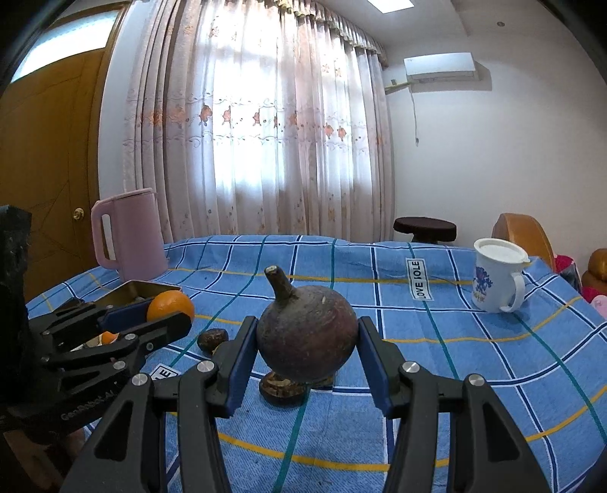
**Say which is nearer to the lens: the spot at pixel [148, 203] or the dark round stool at [425, 228].**
the spot at pixel [148, 203]

**How far apart are the dark round stool at [425, 228] and the dark fruit shell at [281, 387] in real space, point to point (inches)?**
75.8 in

**Pick the nearer of the small dark fruit at [213, 338] and the dark fruit shell at [281, 387].**
the dark fruit shell

**the depth at the dark purple mangosteen at [306, 344] (inches)?**
3.6 in

**Give me the depth of the spot at pixel [295, 188]. Use inches.**
57.8 in

